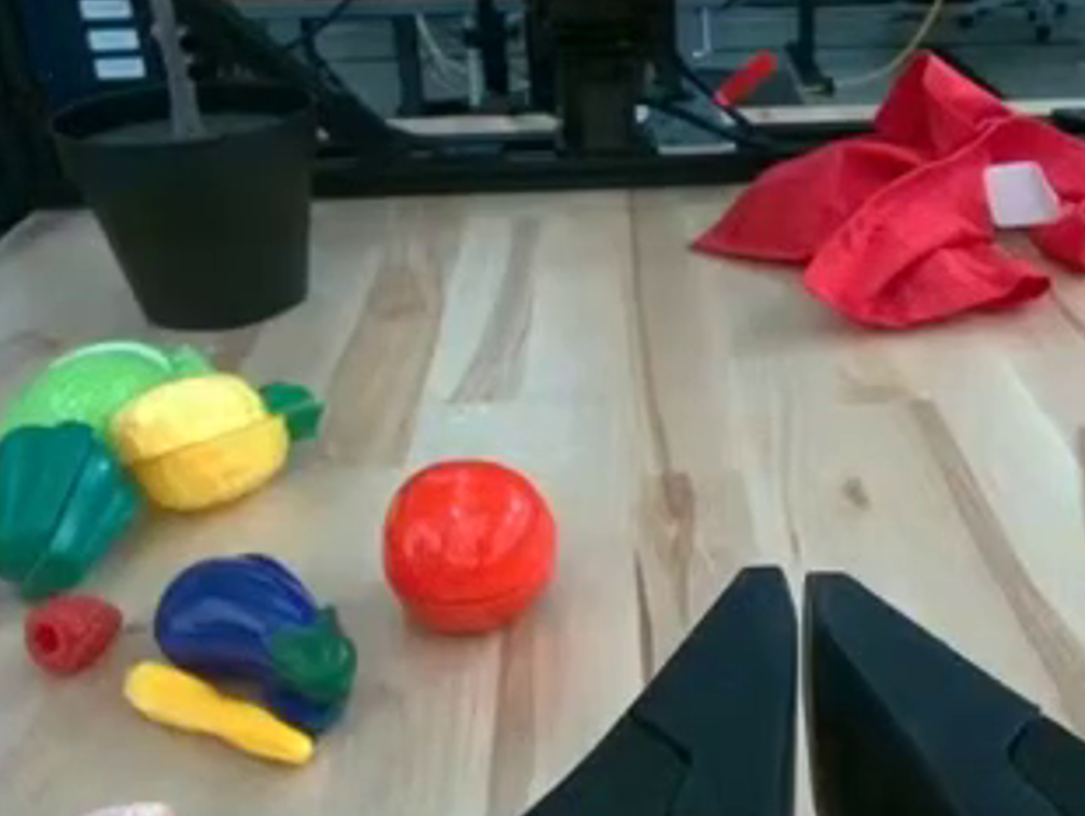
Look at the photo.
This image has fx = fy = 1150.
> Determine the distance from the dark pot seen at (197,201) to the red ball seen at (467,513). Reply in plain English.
The distance of the dark pot seen at (197,201) from the red ball seen at (467,513) is about 25.9 cm.
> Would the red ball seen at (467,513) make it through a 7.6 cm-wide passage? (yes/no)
Yes
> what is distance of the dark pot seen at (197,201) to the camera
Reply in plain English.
From the lens, the dark pot seen at (197,201) is about 51.5 cm away.
